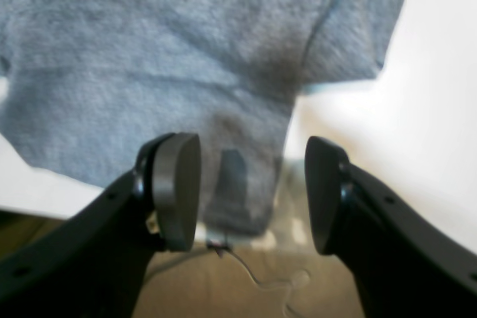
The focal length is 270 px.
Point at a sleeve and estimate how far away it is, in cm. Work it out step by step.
Location: (349, 41)
Edge pixels: (308, 42), (388, 42)
Span in the image = 388 - 308 = 80 px
Physical span ≈ 4.3 cm
Distance = focal length × physical span / span in the image = 270 × 4.3 / 80 = 14.5 cm
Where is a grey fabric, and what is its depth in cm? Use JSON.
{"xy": [126, 70], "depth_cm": 17.7}
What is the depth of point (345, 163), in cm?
8.7
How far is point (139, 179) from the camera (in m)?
0.083
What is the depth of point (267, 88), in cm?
16.4
